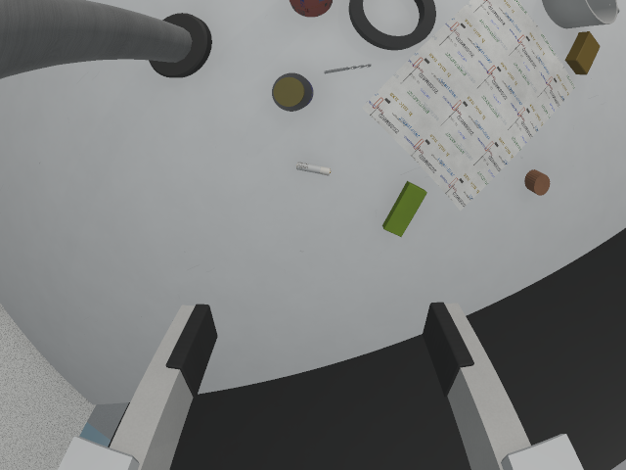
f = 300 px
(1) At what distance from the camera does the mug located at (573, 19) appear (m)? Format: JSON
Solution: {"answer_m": 0.232}
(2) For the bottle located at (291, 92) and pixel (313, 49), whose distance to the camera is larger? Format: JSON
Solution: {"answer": "pixel (313, 49)"}
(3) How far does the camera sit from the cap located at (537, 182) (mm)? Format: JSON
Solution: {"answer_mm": 363}
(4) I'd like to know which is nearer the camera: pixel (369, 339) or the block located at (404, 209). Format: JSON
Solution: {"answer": "block located at (404, 209)"}
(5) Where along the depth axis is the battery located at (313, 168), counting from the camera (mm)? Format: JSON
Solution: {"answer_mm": 391}
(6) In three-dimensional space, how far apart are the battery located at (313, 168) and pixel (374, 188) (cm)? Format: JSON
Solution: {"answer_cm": 8.8}
